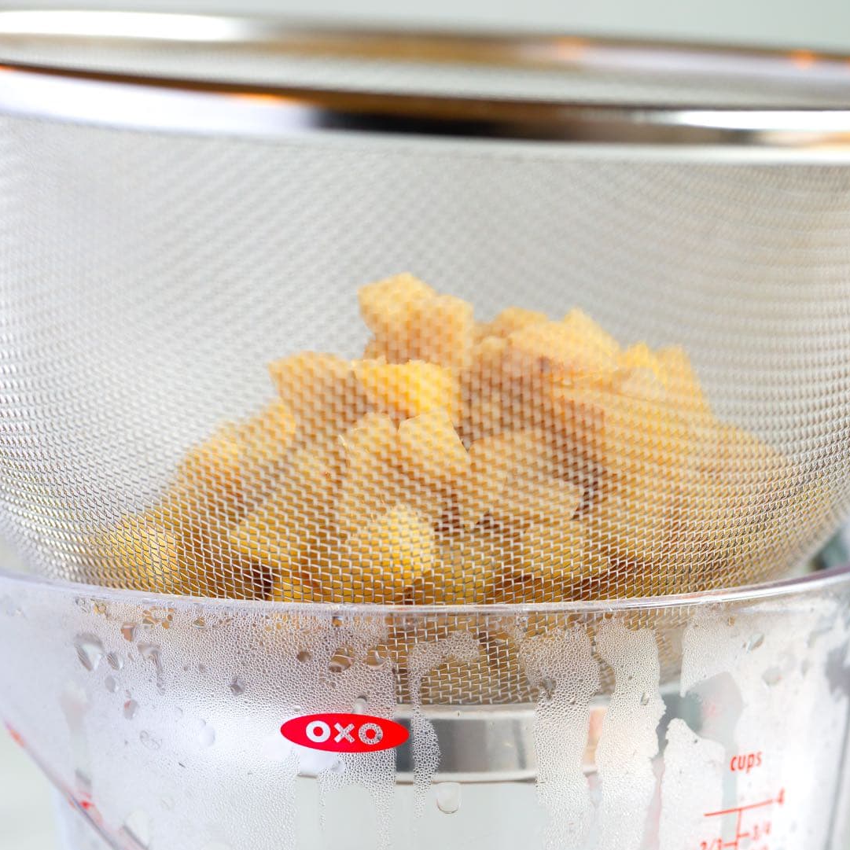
Need to know how long the red oval logo at column 344, row 732 is before moving on.
Answer:
0.019 meters
How far away from the viewer does the red oval logo at column 344, row 732 sit?
Answer:
0.463 meters
